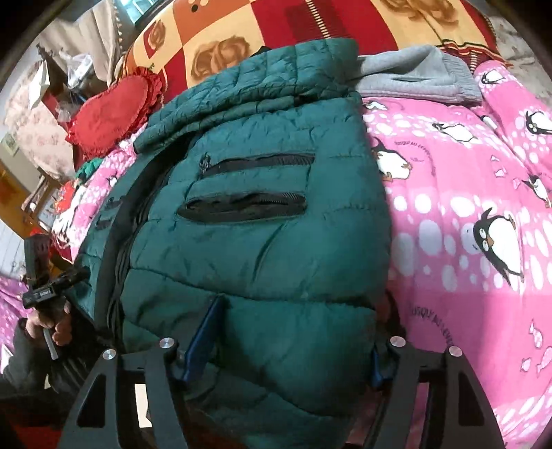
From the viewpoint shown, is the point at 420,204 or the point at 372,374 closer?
the point at 372,374

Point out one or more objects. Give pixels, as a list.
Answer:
- red ruffled cushion (113, 114)
- folded grey garment (421, 76)
- red-orange checked blanket (276, 31)

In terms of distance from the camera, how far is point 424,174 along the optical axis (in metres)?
0.13

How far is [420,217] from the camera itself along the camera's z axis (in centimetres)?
11.4

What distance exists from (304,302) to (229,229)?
0.07m

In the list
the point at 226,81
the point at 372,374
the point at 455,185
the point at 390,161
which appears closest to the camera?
the point at 372,374

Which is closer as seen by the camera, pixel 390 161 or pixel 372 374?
pixel 372 374

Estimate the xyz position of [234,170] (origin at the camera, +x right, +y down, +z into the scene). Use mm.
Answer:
(-36, -61, 164)

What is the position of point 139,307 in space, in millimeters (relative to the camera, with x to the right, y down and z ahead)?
(-106, 48, 133)

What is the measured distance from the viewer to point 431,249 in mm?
102

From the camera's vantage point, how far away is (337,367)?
0.237 ft

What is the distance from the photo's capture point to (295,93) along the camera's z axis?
8.14 inches

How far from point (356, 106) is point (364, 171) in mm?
130

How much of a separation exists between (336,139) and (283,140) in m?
0.04

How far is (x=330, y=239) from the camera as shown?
0.10 m

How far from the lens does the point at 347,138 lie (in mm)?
139

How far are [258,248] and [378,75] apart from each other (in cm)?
35.2

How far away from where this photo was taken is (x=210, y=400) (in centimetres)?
8.5
